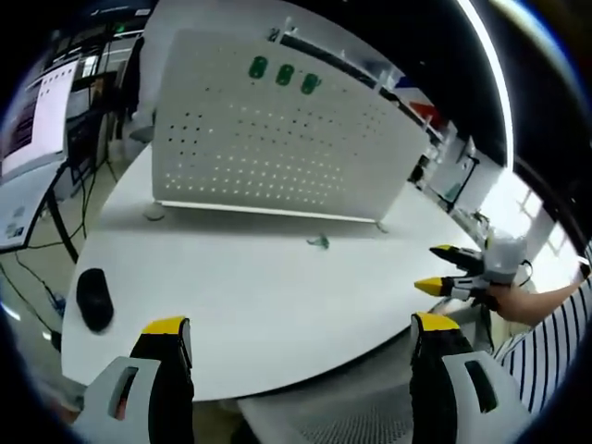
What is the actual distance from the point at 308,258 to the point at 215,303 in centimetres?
21.8

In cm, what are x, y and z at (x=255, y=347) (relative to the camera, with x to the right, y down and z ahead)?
(-6.0, 16.8, 23.2)

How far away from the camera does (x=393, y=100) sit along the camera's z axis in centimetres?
151.5

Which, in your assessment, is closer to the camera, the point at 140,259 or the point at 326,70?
the point at 140,259

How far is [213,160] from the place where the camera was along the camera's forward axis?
0.35 meters

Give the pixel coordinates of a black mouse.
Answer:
(95, 298)

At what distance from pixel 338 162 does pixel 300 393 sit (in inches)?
18.75

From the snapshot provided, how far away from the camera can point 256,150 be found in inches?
14.65

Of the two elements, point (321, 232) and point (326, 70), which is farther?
point (321, 232)

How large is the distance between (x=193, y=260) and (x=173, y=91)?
0.31 m

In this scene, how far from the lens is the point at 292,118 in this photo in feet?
1.15

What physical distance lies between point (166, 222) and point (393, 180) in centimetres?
63.9

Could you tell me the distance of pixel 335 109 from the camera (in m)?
0.36

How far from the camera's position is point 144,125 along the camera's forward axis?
4.804ft

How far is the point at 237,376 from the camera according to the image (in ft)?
0.61

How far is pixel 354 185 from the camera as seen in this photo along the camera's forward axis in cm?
52.8

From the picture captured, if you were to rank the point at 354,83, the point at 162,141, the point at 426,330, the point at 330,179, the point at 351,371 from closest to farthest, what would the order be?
the point at 426,330 < the point at 351,371 < the point at 162,141 < the point at 354,83 < the point at 330,179

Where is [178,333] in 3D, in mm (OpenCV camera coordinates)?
(-62, 55, 76)
